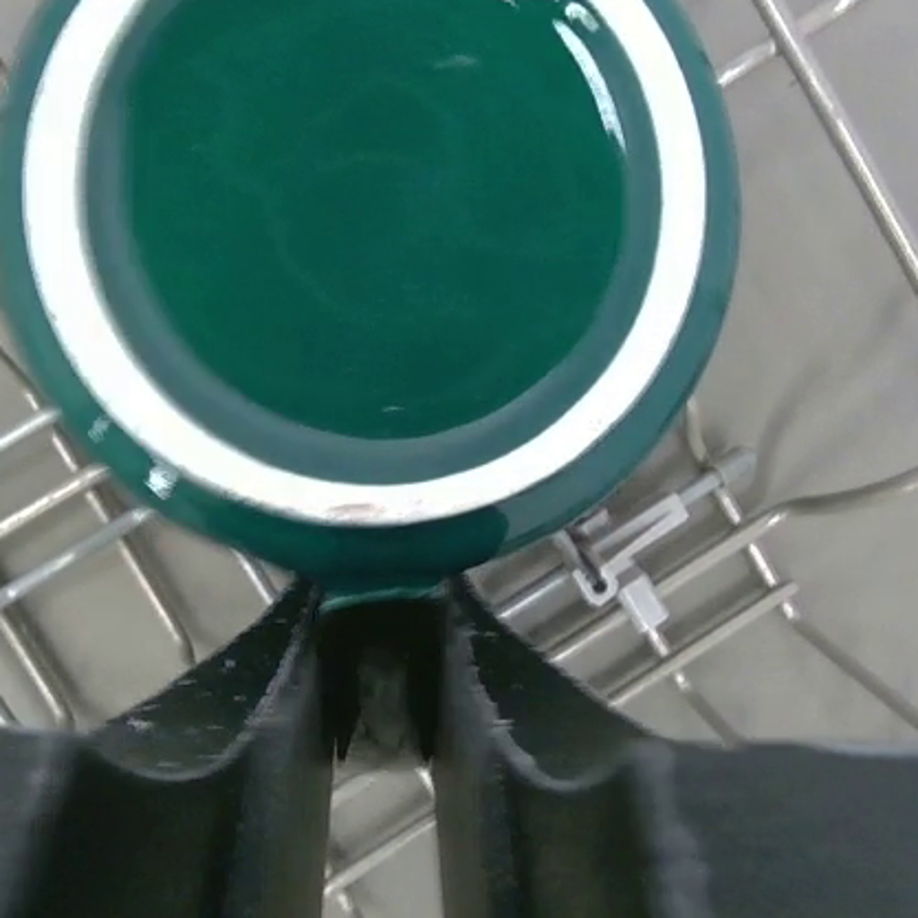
Determine whether the gripper is lined up with the dark teal mug seen at (364, 205) to a tolerance of 0.031 m.
no
Please estimate the fingertips' distance from the dish rack seen at (868, 183).
~0.147 m
